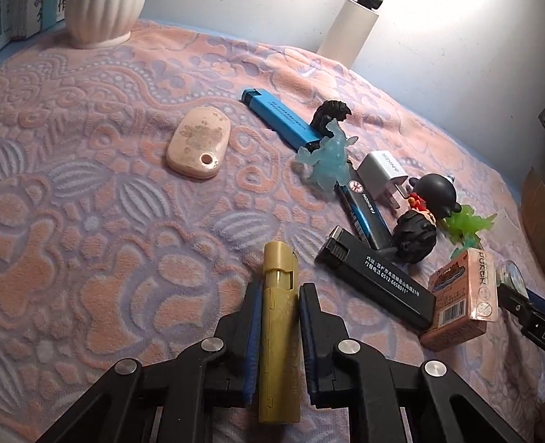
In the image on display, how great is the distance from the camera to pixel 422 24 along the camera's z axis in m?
0.307

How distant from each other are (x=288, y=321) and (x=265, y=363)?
1.9 centimetres

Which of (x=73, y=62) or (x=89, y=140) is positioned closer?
(x=89, y=140)

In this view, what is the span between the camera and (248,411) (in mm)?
96

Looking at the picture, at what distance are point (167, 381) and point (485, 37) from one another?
55.9 cm

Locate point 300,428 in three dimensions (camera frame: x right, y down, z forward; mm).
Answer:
(11, 88, 97)

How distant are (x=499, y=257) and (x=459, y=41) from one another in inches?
13.45

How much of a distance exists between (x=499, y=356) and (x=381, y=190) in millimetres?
172

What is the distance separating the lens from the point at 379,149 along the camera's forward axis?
0.808 ft

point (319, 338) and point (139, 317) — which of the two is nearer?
point (319, 338)

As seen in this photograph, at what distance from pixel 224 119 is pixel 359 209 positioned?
0.351 ft

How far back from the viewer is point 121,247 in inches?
4.66

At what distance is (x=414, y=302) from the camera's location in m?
0.144

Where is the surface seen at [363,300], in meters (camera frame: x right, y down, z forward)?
(0.050, 0.044, 0.148)

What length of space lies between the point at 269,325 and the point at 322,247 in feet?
0.190

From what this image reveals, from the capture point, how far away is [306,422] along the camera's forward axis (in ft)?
0.324

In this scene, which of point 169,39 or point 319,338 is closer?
point 319,338

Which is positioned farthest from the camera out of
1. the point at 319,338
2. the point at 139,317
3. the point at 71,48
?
the point at 71,48

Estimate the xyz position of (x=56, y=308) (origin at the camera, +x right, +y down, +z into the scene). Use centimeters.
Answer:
(-9.1, 3.7, 9.0)

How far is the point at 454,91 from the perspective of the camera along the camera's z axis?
38.3 centimetres

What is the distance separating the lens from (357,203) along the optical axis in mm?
181

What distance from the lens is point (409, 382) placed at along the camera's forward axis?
6.2 centimetres

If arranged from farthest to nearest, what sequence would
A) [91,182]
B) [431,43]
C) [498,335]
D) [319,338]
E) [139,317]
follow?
[431,43] → [498,335] → [91,182] → [139,317] → [319,338]
